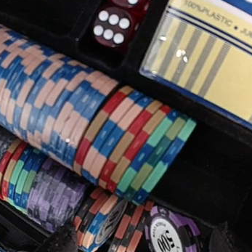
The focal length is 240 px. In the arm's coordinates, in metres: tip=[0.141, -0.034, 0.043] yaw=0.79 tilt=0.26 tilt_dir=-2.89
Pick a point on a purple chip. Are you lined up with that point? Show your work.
Purple chip: pixel (174, 243)
Where the gripper would land: (148, 222)
Error right in the picture: about 0.013 m
Error up in the picture: about -0.010 m
Picture right, in the arm's axes = (cos(yaw), sin(yaw)) = (cos(0.79), sin(0.79)) = (0.704, 0.710)
Picture up, in the arm's axes = (-sin(yaw), cos(yaw)) = (-0.710, 0.704)
Move = error right * picture right + error up * picture up = 0.013 * (0.704, 0.710) + (-0.010) * (-0.710, 0.704) = (0.016, 0.002) m
Target = tip + move = (0.141, -0.034) + (0.016, 0.002) = (0.157, -0.032) m
Length of the move = sqrt(0.016^2 + 0.002^2) = 0.016 m
Lined up (within 0.02 m)? 0.016 < 0.02, so yes
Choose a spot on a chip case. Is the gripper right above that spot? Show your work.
Chip case: pixel (228, 179)
Where the gripper would land: (148, 222)
Error right in the picture: about 0.035 m
Error up in the picture: about 0.015 m
Picture right, in the arm's axes = (cos(yaw), sin(yaw)) = (cos(0.79), sin(0.79)) = (0.704, 0.710)
Picture up, in the arm's axes = (-sin(yaw), cos(yaw)) = (-0.710, 0.704)
Move = error right * picture right + error up * picture up = 0.035 * (0.704, 0.710) + 0.015 * (-0.710, 0.704) = (0.014, 0.035) m
Target = tip + move = (0.141, -0.034) + (0.014, 0.035) = (0.155, 0.001) m
Length of the move = sqrt(0.014^2 + 0.035^2) = 0.038 m
Lined up (within 0.02 m)? 0.038 >= 0.02, so no
